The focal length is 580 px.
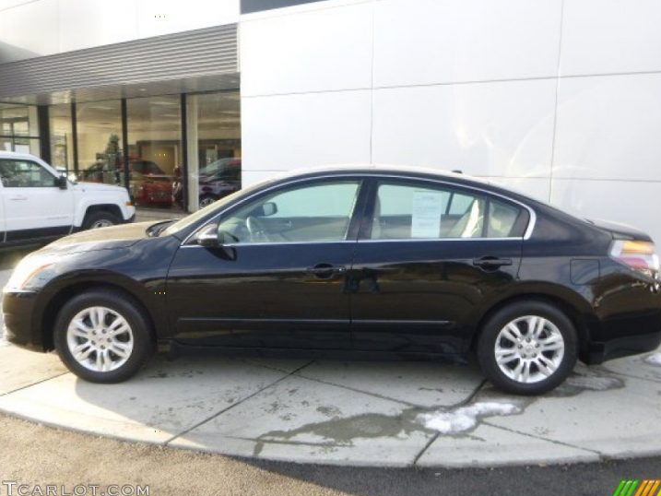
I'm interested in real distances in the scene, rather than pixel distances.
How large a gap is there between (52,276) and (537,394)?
141 inches

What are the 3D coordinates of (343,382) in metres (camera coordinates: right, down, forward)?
(0.10, 1.02, 4.41)

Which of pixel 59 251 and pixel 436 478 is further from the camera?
pixel 59 251

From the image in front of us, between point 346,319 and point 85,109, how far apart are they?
49.9ft

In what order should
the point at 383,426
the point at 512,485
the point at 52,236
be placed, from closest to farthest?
the point at 512,485 → the point at 383,426 → the point at 52,236

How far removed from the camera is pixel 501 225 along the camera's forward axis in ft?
13.4

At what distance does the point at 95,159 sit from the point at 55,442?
14.9 m

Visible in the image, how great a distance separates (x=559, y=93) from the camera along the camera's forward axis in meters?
7.10

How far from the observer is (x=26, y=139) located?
1801 centimetres

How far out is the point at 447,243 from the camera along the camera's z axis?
4.04 m

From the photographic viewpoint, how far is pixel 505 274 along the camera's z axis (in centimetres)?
396

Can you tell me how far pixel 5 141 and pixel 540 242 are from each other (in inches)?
734

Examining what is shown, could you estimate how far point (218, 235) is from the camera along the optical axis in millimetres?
4169

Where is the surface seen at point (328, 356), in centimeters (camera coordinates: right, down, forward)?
(-1, 79, 420)

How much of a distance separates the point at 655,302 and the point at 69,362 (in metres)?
4.23

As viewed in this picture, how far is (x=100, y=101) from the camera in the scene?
52.3 feet

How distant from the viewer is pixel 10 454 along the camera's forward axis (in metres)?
3.44

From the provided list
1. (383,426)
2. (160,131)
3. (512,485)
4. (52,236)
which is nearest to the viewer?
(512,485)

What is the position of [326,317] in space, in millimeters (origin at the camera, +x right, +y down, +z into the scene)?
(-25, 492, 4084)

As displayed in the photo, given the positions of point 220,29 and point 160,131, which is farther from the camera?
point 160,131

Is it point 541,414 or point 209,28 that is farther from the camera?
point 209,28

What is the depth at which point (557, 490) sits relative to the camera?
306cm

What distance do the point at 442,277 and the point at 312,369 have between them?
4.52ft
